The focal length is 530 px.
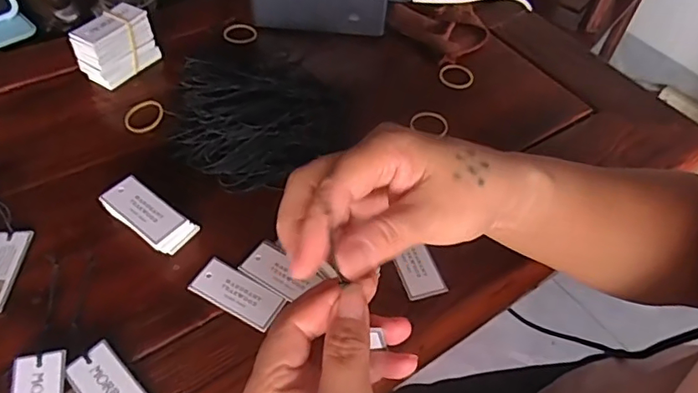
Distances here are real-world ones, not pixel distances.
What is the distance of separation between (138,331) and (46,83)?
0.857ft

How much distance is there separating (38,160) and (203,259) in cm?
16.2

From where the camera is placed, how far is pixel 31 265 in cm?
34.2

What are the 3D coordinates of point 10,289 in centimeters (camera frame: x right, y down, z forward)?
(-21.0, 5.8, 32.9)

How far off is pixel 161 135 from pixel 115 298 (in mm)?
141

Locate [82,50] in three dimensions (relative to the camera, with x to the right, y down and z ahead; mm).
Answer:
(-216, -118, 428)

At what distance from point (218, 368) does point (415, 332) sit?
120 mm

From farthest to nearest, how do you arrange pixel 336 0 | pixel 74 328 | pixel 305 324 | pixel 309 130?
1. pixel 336 0
2. pixel 309 130
3. pixel 74 328
4. pixel 305 324

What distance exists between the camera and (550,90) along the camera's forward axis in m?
0.49

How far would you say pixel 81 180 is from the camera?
0.39 meters

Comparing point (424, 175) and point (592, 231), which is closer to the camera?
point (424, 175)

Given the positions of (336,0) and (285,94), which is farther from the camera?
(336,0)

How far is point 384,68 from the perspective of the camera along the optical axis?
48.4 centimetres

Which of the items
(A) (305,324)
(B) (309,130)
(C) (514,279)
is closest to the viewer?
(A) (305,324)

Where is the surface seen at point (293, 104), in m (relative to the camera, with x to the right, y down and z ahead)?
(-0.043, -0.071, 0.410)

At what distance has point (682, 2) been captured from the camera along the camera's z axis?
154.2 cm

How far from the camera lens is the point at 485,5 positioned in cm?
54.7

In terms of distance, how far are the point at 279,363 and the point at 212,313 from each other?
0.383ft

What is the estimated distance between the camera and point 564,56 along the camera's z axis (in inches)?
20.55

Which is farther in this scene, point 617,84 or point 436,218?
point 617,84

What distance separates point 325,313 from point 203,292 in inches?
4.90

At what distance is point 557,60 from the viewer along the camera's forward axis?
517 millimetres

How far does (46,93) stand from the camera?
0.45 m
